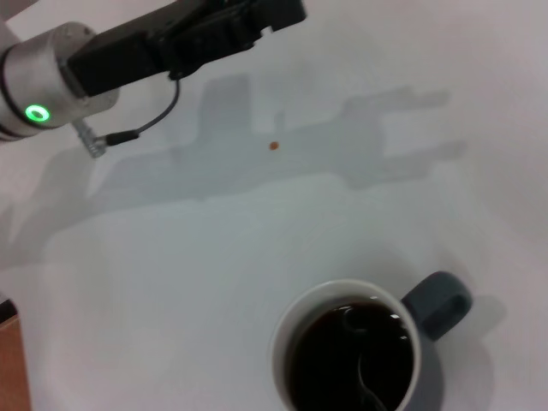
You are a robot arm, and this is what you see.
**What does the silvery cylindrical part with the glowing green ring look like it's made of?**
It looks like it's made of metal.

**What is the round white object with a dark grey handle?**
A mug

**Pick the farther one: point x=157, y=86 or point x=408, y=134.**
Point x=157, y=86.

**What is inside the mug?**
A dark liquid

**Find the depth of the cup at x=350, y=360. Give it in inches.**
11.9 inches.

